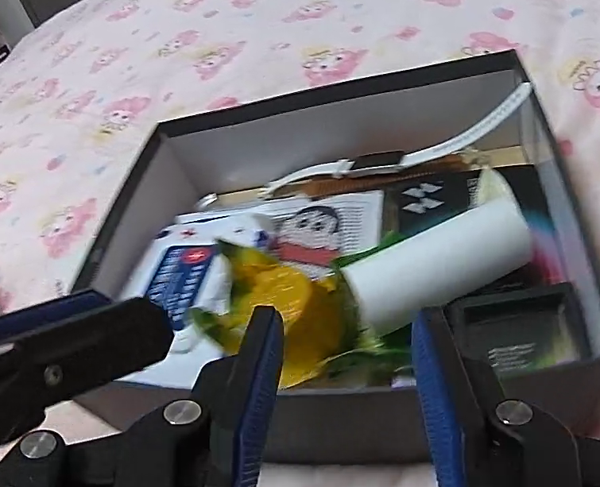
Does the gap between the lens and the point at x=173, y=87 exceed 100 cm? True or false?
false
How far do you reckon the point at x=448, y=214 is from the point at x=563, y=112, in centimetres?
They're about 16.3 cm apart.
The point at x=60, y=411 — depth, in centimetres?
It's 35.1 cm away.
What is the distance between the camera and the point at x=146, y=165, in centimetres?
Roughly 38.3 cm.
